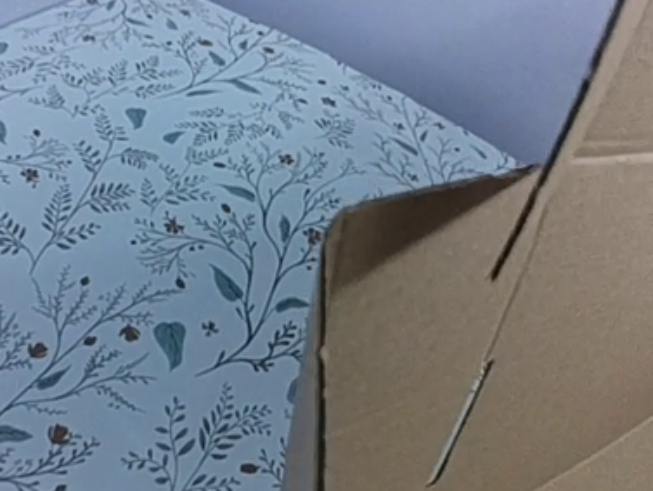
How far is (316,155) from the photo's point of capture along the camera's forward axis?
52.0 cm

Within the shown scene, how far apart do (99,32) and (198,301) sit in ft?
1.153

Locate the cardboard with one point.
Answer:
(577, 373)

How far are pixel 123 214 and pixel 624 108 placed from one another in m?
0.348

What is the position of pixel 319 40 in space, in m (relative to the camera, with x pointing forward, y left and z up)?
(0.737, 0.007, 0.265)

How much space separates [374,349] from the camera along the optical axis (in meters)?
0.123

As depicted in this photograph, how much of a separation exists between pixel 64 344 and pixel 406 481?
0.219m

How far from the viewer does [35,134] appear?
41.8 cm

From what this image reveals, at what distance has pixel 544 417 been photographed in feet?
0.662

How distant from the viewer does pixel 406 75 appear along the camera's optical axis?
71.9 cm

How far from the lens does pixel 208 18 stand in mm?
651

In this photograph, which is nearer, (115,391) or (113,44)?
(115,391)

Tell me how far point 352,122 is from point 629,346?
0.429 m

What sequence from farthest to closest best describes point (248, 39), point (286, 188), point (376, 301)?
point (248, 39) → point (286, 188) → point (376, 301)

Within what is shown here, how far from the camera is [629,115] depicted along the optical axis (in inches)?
4.39

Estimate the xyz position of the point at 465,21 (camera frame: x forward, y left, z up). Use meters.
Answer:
(0.654, -0.166, 0.264)

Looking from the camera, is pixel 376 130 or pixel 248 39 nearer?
pixel 376 130

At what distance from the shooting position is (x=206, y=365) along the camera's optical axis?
1.097 feet
